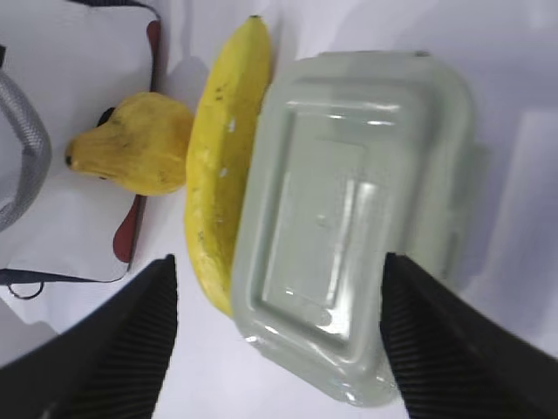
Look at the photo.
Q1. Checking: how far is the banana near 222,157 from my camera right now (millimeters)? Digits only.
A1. 265

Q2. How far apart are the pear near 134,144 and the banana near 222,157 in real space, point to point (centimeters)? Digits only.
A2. 6.2

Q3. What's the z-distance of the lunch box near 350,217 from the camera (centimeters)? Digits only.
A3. 17.3

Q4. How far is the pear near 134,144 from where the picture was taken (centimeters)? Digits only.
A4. 28.1

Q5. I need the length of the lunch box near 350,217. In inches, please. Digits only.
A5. 5.6

